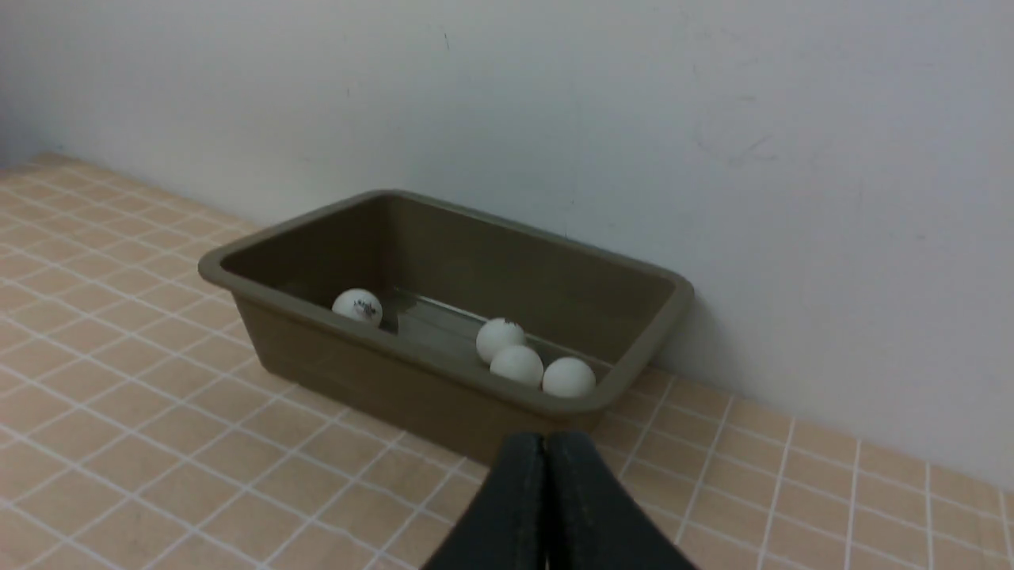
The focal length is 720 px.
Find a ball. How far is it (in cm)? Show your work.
Pixel: (516, 365)
Endpoints: (496, 355), (542, 372)
Apparent size = √((542 - 496)² + (372 - 355)²) = 49 px
Real size ≈ 3.7 cm
Distance from the camera = focal length · real size / apparent size = 720 · 3.7 / 49 = 54.4 cm
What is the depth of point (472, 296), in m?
0.647
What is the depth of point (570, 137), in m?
0.582
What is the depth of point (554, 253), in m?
0.600
